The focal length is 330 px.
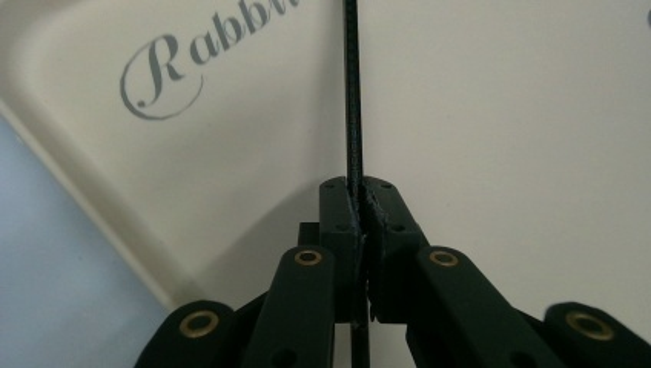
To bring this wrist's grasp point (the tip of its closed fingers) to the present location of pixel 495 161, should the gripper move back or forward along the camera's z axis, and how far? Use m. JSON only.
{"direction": "forward", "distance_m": 0.025}

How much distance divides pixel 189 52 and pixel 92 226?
0.243 feet

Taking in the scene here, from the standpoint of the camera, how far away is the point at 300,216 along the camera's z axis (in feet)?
0.39

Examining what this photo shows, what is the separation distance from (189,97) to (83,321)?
82mm

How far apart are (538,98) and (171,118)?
15.8 centimetres

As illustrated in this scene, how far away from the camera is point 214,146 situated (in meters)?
0.12

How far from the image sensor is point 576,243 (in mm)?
132

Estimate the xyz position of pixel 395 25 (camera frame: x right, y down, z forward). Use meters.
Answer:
(0.032, -0.073, 0.153)

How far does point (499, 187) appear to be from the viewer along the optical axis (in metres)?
0.13

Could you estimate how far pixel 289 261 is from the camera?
0.07 m

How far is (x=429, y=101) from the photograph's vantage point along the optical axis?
0.467 ft

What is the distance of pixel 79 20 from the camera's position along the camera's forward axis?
0.425ft

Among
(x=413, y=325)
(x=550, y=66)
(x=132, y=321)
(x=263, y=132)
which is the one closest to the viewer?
(x=413, y=325)

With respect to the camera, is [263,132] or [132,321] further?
[263,132]

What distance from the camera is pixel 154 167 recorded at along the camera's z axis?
0.382 ft

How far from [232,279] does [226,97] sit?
2.70 inches

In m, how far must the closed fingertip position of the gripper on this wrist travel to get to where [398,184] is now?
0.02

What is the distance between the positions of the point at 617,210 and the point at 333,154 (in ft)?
0.41

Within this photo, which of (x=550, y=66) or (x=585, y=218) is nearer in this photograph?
(x=585, y=218)

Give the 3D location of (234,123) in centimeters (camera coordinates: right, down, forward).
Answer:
(-3.5, -2.3, 12.6)

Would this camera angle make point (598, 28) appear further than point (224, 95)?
Yes

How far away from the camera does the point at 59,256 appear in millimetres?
105

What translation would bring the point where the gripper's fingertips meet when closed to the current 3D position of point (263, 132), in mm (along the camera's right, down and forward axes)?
(-33, -27, 13)

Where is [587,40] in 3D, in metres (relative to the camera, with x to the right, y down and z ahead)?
(0.133, -0.073, 0.169)

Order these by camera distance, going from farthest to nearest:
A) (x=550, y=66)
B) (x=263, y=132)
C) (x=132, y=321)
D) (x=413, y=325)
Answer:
(x=550, y=66)
(x=263, y=132)
(x=132, y=321)
(x=413, y=325)

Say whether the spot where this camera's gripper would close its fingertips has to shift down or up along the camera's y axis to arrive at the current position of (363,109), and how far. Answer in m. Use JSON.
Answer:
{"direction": "up", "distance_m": 0.038}
